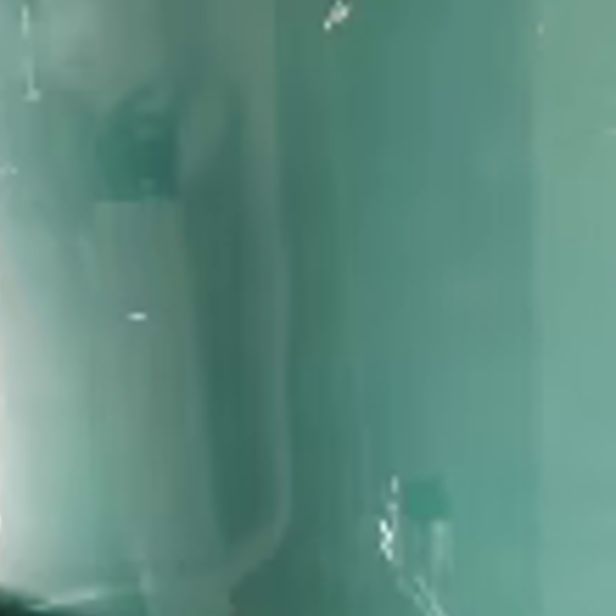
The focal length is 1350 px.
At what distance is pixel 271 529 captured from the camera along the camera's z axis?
0.384 metres

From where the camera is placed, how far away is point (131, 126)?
0.343 m

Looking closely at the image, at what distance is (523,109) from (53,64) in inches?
4.81

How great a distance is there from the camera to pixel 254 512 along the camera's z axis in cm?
38.1

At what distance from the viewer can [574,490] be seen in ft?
1.313

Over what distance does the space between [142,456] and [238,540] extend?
3.9cm

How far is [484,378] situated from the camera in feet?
1.258

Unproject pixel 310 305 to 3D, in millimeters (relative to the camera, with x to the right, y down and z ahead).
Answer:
(1, -1, 367)

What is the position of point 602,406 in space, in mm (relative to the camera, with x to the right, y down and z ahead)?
(85, 29, 394)

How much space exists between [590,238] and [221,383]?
10.9 centimetres

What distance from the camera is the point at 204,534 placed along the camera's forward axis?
1.247 feet

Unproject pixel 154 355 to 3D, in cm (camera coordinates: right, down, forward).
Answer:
(-4.1, 1.3, 36.2)

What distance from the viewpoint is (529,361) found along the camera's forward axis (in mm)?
385

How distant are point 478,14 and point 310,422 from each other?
0.383 ft

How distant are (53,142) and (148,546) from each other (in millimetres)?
116

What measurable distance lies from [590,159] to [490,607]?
0.137 metres

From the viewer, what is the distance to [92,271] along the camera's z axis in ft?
1.153

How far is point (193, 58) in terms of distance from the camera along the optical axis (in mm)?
342
